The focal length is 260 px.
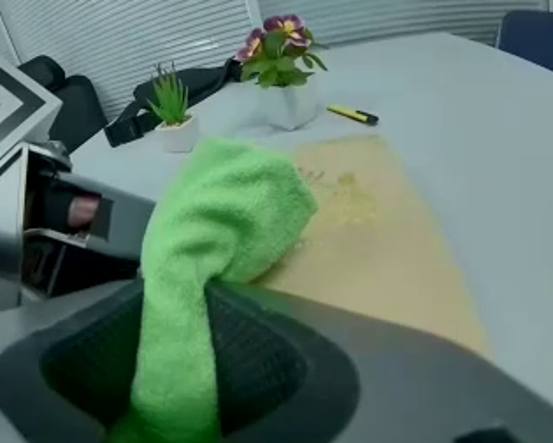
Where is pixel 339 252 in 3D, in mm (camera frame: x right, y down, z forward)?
(34, 17, 152)

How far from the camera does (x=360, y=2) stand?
66.6cm

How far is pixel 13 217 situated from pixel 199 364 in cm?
9.8

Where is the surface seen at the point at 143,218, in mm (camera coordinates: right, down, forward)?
(-63, 1, 118)

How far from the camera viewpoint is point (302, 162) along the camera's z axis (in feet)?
0.721

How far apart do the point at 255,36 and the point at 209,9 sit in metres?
0.562

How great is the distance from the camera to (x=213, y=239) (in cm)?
11.1

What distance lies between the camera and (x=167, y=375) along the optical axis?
9.9 centimetres

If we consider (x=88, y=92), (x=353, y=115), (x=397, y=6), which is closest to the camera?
(x=353, y=115)

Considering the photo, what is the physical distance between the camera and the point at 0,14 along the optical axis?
1.594ft

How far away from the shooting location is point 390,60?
0.547 meters

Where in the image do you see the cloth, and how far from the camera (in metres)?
(213,217), 0.112 metres

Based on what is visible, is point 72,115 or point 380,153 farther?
point 72,115

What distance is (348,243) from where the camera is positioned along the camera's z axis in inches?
6.09

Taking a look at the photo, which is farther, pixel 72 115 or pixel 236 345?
pixel 72 115

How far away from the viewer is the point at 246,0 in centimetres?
63.1

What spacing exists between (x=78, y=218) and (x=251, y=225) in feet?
0.273

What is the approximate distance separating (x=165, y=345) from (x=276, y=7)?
0.903 metres
